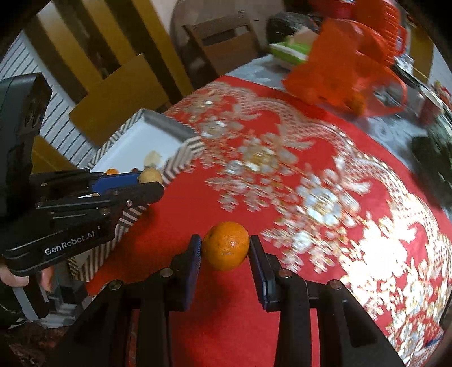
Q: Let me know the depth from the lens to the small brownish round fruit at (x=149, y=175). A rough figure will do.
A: The small brownish round fruit at (x=149, y=175) sits about 15 cm away.
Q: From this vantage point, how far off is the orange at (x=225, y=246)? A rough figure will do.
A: That's 10 cm.
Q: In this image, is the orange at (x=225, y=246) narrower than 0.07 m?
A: Yes.
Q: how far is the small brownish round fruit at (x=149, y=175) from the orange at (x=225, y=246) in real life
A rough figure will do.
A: About 10 cm.
